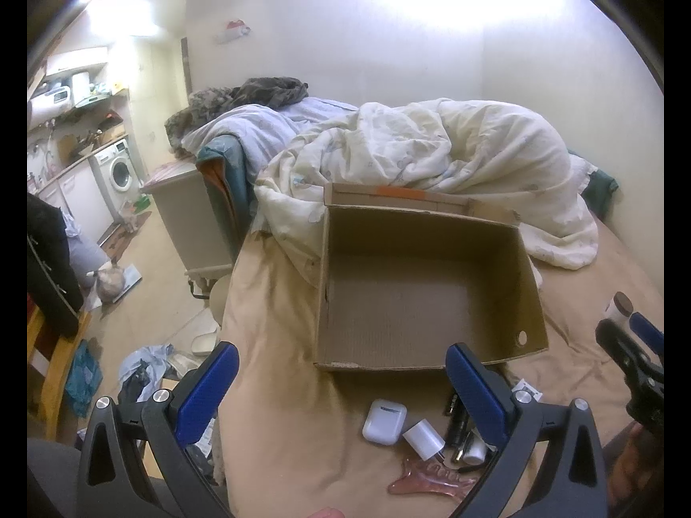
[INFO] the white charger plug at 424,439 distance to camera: 20.4cm.
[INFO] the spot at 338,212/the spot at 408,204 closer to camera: The spot at 338,212.
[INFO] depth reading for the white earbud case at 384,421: 23.8cm.
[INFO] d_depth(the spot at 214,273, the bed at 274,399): 69.2cm.
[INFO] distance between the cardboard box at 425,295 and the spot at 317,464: 27.7cm.
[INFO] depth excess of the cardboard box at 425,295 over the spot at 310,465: 14.6cm.
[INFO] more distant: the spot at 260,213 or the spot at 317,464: The spot at 260,213.
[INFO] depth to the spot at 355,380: 29.2cm.
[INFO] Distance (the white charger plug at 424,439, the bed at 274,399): 18.6cm.
